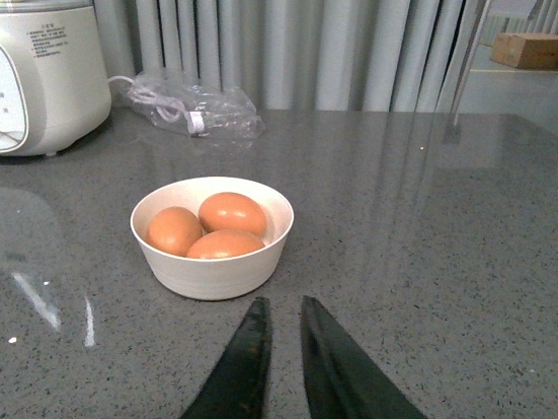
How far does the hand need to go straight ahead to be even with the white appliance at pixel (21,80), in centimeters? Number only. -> 36.3
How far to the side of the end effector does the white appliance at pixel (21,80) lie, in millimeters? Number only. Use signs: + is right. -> -245
